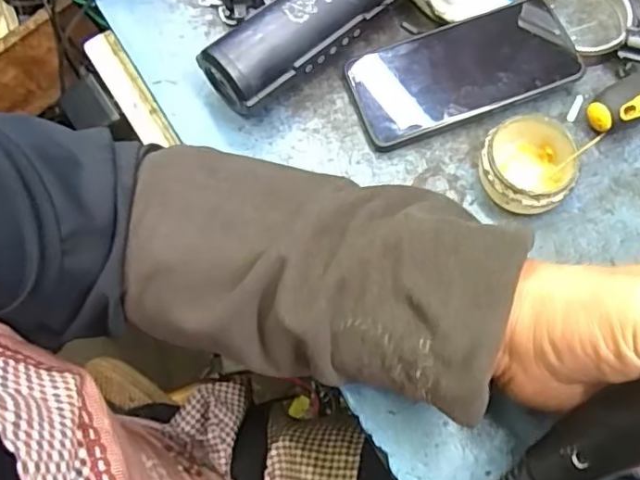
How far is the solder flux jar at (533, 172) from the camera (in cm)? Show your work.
Edges: (478, 165), (579, 165)
Actual size ≈ 6.8 cm
Apparent size = 579 - 478 = 101 px
Focal length ≈ 580 px
Depth = focal length · actual size / apparent size = 580 · 6.8 / 101 = 39.0 cm
